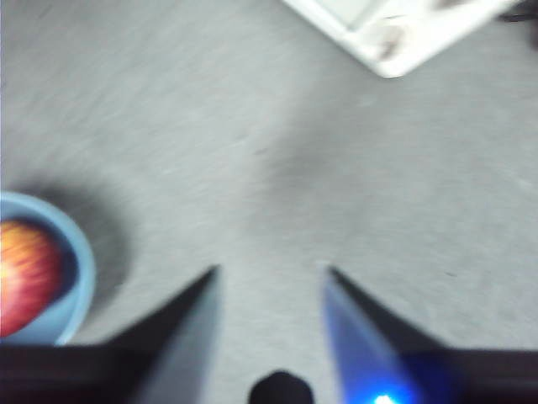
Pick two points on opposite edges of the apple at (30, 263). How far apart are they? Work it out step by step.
Physical span ≈ 6.6 cm
Edge pixels: (30, 225), (30, 321)
Span in the image = 321 - 225 = 96 px
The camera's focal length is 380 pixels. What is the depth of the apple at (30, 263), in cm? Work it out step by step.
Depth = focal length × physical span / span in the image = 380 × 6.6 / 96 = 26.1 cm
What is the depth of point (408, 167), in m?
0.418
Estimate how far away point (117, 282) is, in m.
0.319
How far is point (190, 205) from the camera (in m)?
0.343
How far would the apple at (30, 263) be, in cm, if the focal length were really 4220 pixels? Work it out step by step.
Depth = focal length × physical span / span in the image = 4220 × 6.6 / 96 = 290.1 cm
